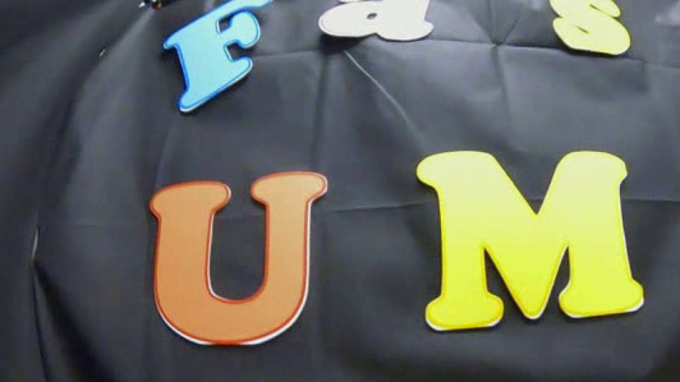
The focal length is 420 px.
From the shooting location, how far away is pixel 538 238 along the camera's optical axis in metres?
0.553

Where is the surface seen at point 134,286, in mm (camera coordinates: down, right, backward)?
(152, -359, -622)

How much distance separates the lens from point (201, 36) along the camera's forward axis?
3.014 feet

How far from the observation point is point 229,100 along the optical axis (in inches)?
31.41

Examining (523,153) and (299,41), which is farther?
(299,41)

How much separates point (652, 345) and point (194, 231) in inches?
30.58

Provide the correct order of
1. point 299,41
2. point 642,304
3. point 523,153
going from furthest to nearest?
1. point 299,41
2. point 523,153
3. point 642,304

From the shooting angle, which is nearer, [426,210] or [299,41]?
[426,210]

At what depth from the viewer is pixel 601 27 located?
79.2 centimetres

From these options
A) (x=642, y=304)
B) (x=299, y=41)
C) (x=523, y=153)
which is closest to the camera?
(x=642, y=304)

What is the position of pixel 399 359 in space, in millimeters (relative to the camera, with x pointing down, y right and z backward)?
(258, 73, -507)

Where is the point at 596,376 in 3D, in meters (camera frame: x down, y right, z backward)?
(0.304, 0.371, -0.455)

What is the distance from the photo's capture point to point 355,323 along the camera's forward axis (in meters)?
0.540

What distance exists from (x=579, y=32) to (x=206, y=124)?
835 mm

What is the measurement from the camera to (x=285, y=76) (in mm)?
808

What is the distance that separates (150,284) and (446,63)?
27.50 inches

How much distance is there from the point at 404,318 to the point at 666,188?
535 mm

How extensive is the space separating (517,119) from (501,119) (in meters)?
0.029

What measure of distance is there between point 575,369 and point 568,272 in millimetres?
171

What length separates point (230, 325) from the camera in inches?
22.36

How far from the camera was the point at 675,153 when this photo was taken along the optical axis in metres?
0.581

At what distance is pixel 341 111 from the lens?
741 mm

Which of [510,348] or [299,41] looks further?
[299,41]
